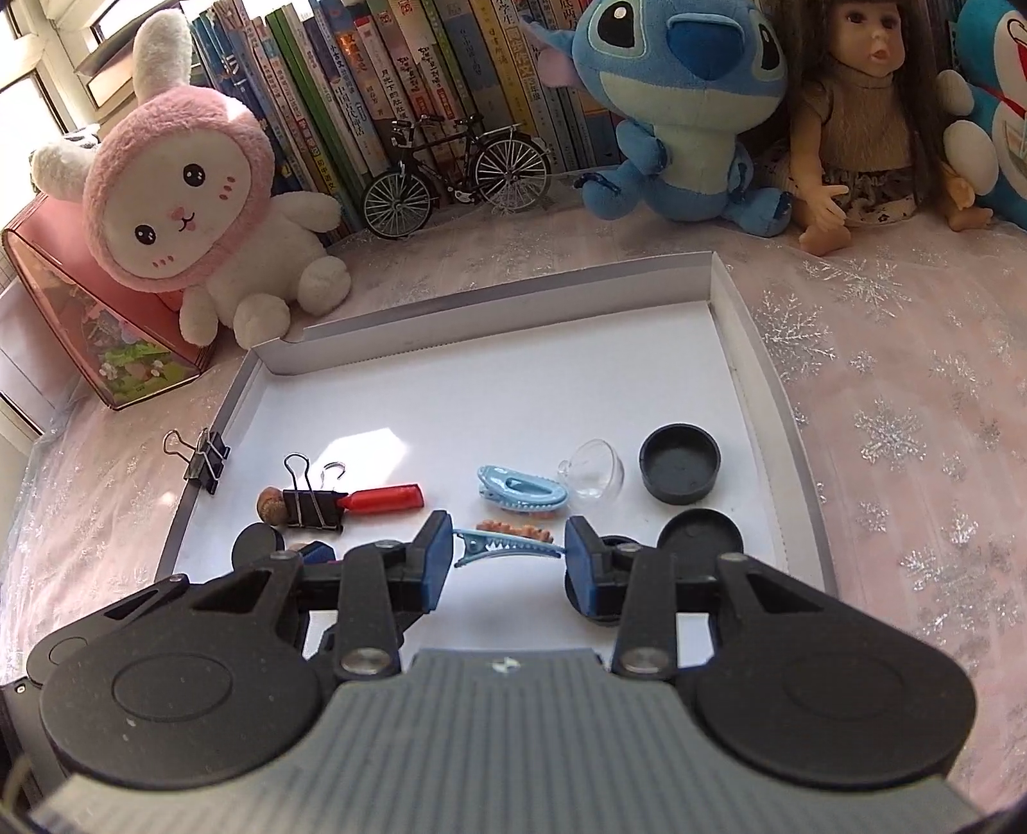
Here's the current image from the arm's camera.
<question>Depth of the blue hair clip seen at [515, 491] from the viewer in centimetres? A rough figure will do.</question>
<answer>19 cm.</answer>
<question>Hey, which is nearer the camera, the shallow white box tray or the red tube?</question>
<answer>The red tube.</answer>
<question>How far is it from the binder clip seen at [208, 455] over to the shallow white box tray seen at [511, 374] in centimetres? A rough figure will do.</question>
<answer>19 cm.</answer>
